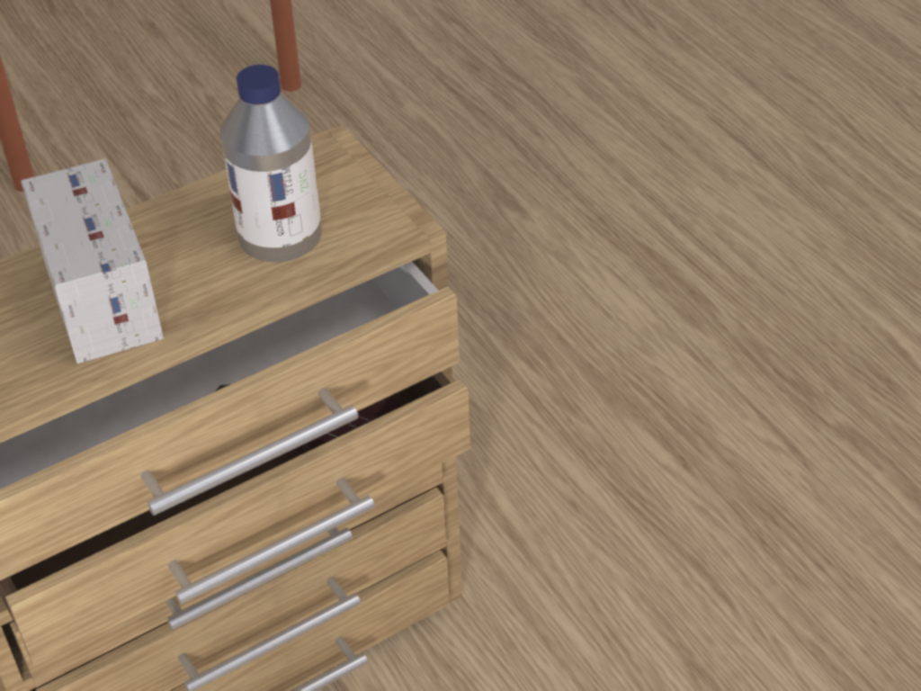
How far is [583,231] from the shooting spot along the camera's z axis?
1.933 m

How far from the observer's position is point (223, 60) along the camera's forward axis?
220.3 centimetres

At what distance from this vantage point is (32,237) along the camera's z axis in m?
1.954

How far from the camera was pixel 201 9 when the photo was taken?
2.294m

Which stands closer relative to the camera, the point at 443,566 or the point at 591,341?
the point at 443,566

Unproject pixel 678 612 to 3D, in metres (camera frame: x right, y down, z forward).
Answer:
(0.211, 0.258, 1.541)

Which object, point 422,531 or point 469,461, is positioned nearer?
point 422,531

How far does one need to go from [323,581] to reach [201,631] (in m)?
0.117

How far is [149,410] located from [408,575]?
351 mm

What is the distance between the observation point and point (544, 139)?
206.2cm

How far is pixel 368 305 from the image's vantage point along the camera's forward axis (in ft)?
4.259

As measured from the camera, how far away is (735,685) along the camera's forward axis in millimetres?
1482

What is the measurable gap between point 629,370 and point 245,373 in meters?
0.630

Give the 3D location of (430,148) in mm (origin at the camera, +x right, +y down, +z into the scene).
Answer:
(-39, -253, 2054)

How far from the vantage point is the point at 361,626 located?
1473mm

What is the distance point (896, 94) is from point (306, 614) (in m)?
1.146

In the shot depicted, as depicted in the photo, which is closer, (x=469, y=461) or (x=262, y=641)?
(x=262, y=641)
